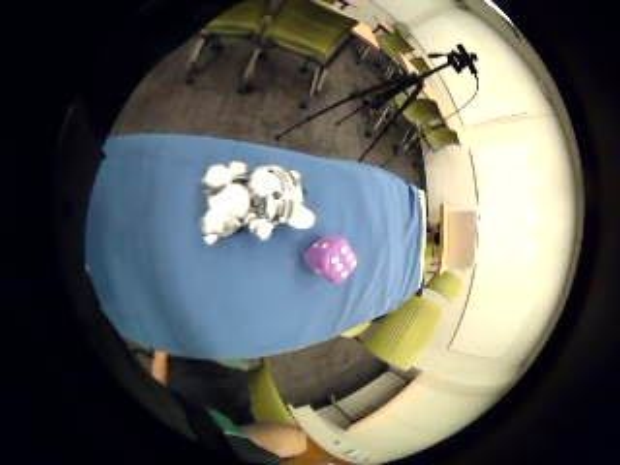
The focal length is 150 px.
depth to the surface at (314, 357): 1263mm
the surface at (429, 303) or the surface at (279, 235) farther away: the surface at (429, 303)
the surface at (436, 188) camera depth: 1999mm
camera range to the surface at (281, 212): 201mm
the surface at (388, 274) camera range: 427mm
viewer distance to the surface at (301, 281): 290mm
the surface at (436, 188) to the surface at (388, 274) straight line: 2552mm
